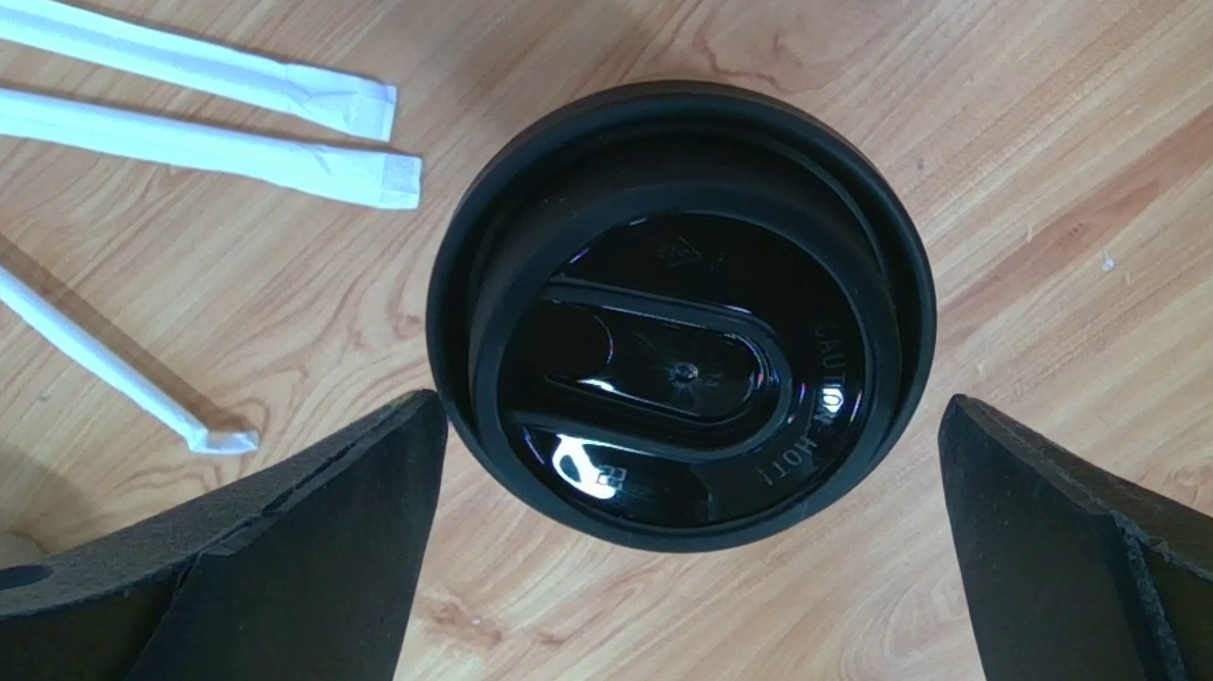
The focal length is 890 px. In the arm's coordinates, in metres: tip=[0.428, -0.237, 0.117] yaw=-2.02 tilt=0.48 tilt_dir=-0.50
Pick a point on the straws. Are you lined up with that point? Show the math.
Straws: at (118, 55)
Spot straight below the gripper: (692, 420)
Gap right in the picture ≈ -0.141 m
Gap up in the picture ≈ 0.046 m
Picture right, in the arm's axes = (cos(yaw), sin(yaw)) = (cos(-2.02), sin(-2.02)) = (-0.434, -0.901)
Picture up, in the arm's axes = (-sin(yaw), cos(yaw)) = (0.901, -0.434)
Move = gap right · picture right + gap up · picture up = -0.141 · (-0.434, -0.901) + 0.046 · (0.901, -0.434) = (0.103, 0.107) m
Goal = tip + move = (0.428, -0.237) + (0.103, 0.107) = (0.531, -0.130) m
Length of the move = √(0.103² + 0.107²) = 0.149 m
Lined up (within 0.02 m)? 0.149 ≥ 0.02, so no
